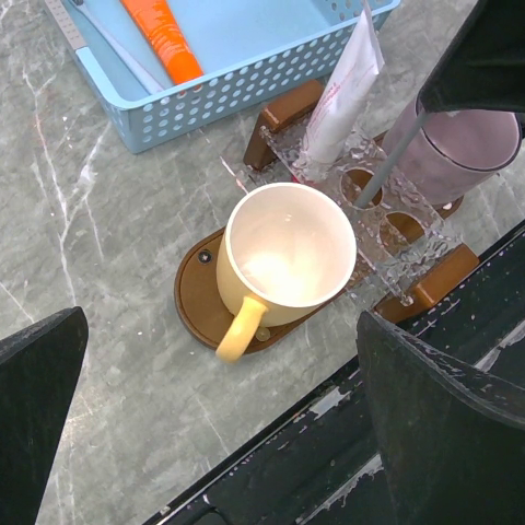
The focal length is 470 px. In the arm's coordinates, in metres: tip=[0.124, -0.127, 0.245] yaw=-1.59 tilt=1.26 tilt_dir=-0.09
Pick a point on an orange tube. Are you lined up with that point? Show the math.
Orange tube: at (160, 23)
Where the gripper would land if lowered vertically: (170, 393)
Gap right in the picture ≈ -0.033 m
Gap up in the picture ≈ 0.339 m
Picture right, in the arm's axes = (cos(yaw), sin(yaw)) = (cos(-1.59), sin(-1.59)) = (-0.019, -1.000)
Picture up, in the arm's axes = (-sin(yaw), cos(yaw)) = (1.000, -0.019)
Move = gap right × picture right + gap up × picture up = -0.033 × (-0.019, -1.000) + 0.339 × (1.000, -0.019) = (0.340, 0.027) m
Target = tip + move = (0.124, -0.127) + (0.340, 0.027) = (0.464, -0.100) m
Length of the move = √(0.340² + 0.027²) = 0.341 m
Lined up (within 0.02 m)? 0.341 ≥ 0.02, so no
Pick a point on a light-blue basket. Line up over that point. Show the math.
Light-blue basket: at (214, 93)
Where the gripper would land if lowered vertically: (170, 393)
Gap right in the picture ≈ 0.019 m
Gap up in the picture ≈ 0.242 m
Picture right, in the arm's axes = (cos(yaw), sin(yaw)) = (cos(-1.59), sin(-1.59)) = (-0.019, -1.000)
Picture up, in the arm's axes = (-sin(yaw), cos(yaw)) = (1.000, -0.019)
Move = gap right × picture right + gap up × picture up = 0.019 × (-0.019, -1.000) + 0.242 × (1.000, -0.019) = (0.242, -0.024) m
Target = tip + move = (0.124, -0.127) + (0.242, -0.024) = (0.366, -0.151) m
Length of the move = √(0.242² + (-0.024)²) = 0.243 m
Already lined up (within 0.02 m)? 0.243 ≥ 0.02, so no
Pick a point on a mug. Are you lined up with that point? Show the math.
Mug: at (286, 245)
Where the gripper would land if lowered vertically: (170, 393)
Gap right in the picture ≈ 0.075 m
Gap up in the picture ≈ 0.103 m
Picture right, in the arm's axes = (cos(yaw), sin(yaw)) = (cos(-1.59), sin(-1.59)) = (-0.019, -1.000)
Picture up, in the arm's axes = (-sin(yaw), cos(yaw)) = (1.000, -0.019)
Move = gap right × picture right + gap up × picture up = 0.075 × (-0.019, -1.000) + 0.103 × (1.000, -0.019) = (0.102, -0.077) m
Target = tip + move = (0.124, -0.127) + (0.102, -0.077) = (0.226, -0.204) m
Length of the move = √(0.102² + (-0.077)²) = 0.128 m
Lined up (within 0.02 m)? 0.128 ≥ 0.02, so no
